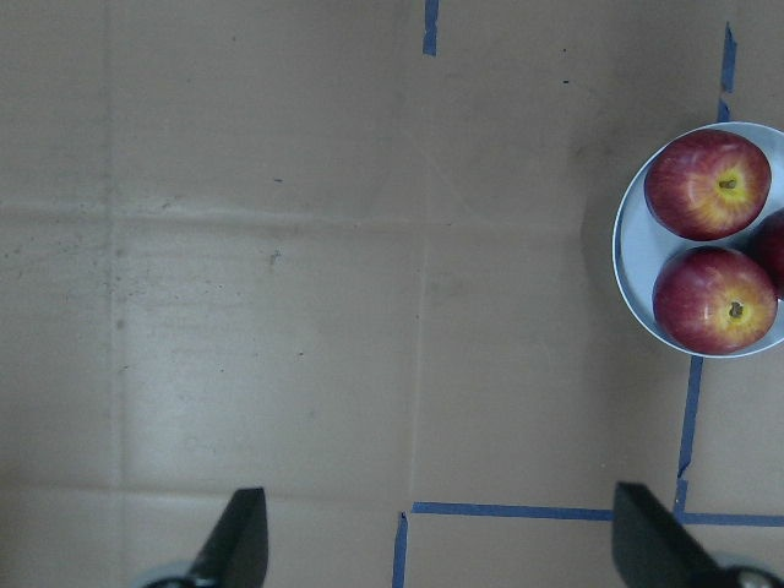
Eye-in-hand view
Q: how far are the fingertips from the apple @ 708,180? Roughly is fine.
33 cm

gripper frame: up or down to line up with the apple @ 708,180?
up

